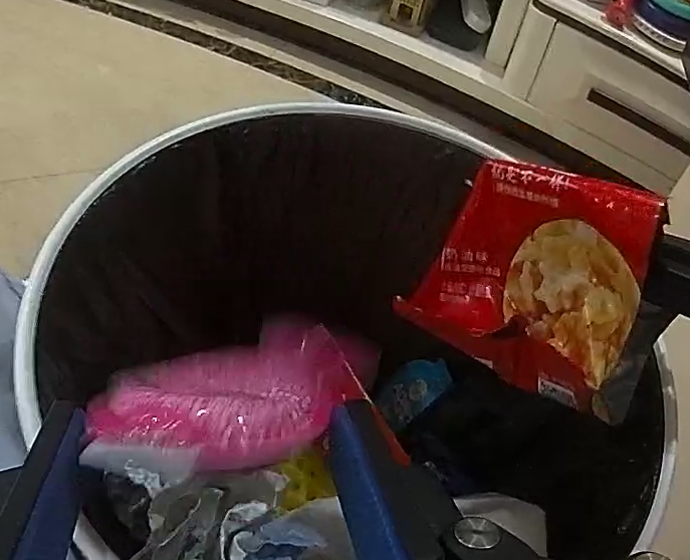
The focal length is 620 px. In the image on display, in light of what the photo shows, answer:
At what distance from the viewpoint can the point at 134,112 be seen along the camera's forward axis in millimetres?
968

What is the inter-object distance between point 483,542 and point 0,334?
0.562 feet

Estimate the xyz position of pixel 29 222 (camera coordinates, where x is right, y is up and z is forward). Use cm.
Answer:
(-43.8, 8.0, 79.7)

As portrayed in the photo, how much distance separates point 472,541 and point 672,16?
41.85 inches

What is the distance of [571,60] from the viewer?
0.95m

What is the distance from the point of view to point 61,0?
1.14 meters

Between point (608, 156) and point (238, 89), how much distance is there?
67.2 cm

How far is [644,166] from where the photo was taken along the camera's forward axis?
103.4 cm

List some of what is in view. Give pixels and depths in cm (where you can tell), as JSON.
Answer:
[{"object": "red snack bag", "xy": [533, 296]}, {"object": "white-rimmed trash bin", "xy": [41, 296], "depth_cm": 16.2}, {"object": "pink packet", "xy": [222, 401]}]

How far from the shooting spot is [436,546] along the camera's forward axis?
3.18 inches

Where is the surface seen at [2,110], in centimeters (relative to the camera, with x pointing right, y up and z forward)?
(-57.0, 28.9, 91.9)

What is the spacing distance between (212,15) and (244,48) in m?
0.12

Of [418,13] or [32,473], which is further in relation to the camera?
[418,13]

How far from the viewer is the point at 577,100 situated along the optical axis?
1.00 metres

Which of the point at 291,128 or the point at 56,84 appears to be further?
the point at 56,84

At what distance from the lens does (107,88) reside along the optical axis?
995mm

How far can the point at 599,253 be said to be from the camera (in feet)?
0.49

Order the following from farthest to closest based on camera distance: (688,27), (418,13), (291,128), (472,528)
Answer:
(418,13) > (688,27) > (291,128) > (472,528)
